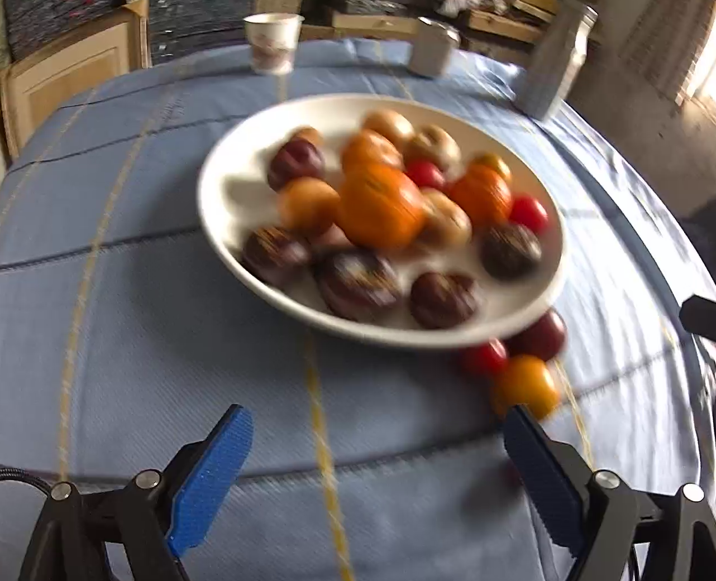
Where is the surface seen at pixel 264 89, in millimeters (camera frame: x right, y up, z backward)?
(-117, 248, -359)

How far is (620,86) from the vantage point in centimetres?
103.1

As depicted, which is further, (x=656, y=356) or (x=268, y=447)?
(x=656, y=356)

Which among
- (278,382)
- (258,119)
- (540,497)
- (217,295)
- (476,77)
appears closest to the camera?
(540,497)

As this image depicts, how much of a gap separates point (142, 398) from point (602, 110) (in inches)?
75.04

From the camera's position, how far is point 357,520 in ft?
0.443

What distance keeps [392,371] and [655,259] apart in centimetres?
31.6

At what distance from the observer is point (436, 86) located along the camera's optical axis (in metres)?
0.423

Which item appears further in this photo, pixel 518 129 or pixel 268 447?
pixel 518 129

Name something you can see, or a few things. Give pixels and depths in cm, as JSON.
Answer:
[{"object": "dark plum", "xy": [540, 335], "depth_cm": 17.1}, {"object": "yellow-orange fruit", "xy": [524, 385], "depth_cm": 15.0}, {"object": "white bowl", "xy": [226, 173], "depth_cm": 21.6}, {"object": "paper cup", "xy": [273, 42], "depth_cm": 34.8}]

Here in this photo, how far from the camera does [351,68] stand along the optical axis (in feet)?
1.393

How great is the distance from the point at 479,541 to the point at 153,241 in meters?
0.273

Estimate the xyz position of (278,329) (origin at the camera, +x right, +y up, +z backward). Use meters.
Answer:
(-0.044, -0.021, -0.187)

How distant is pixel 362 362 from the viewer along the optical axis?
182mm

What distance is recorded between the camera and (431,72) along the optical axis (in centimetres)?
42.3

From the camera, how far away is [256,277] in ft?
0.540

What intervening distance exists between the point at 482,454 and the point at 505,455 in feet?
0.047

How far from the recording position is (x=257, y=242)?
163mm
